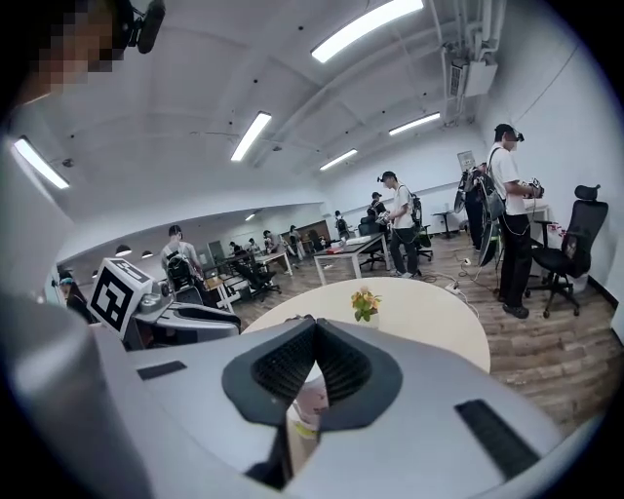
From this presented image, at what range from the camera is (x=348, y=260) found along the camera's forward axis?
439.7 cm

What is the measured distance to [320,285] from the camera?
3037 mm

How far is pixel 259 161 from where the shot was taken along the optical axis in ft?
11.955

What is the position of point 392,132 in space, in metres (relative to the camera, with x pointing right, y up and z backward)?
(1.791, 2.729, -2.709)

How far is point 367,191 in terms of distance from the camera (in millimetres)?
4835

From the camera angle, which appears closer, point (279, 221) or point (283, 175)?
point (283, 175)

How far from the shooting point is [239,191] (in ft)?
11.497

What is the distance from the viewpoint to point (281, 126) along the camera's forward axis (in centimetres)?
260.3

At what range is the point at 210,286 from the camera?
2075mm

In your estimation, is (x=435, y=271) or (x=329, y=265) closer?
(x=435, y=271)

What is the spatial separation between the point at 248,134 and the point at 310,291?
2.393 metres

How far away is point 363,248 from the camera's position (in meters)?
2.018

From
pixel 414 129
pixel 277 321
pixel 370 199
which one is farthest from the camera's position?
pixel 370 199

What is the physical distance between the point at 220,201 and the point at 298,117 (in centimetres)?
260.5

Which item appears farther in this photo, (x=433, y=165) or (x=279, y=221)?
(x=279, y=221)

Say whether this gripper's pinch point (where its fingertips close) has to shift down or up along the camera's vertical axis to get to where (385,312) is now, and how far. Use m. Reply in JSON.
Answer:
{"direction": "down", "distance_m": 0.212}

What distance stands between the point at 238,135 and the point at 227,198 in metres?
1.511

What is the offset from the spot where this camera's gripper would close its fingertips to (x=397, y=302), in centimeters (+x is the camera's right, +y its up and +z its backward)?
(36.6, -18.8, -47.7)

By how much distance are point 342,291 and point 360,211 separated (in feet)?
15.879

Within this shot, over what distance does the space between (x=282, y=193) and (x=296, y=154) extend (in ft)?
4.189

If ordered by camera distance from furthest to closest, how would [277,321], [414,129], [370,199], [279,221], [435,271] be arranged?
[279,221], [370,199], [414,129], [435,271], [277,321]

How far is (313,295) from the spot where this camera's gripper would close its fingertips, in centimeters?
84.8

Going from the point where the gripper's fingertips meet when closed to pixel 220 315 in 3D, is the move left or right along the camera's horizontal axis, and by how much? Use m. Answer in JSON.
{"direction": "left", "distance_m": 0.143}

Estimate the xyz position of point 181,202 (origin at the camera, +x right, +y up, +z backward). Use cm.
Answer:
(-293.8, 100.8, -250.0)

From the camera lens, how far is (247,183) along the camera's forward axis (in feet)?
12.015

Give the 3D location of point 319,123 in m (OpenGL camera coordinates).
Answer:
(0.075, 2.887, -2.814)

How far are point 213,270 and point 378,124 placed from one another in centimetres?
543.3
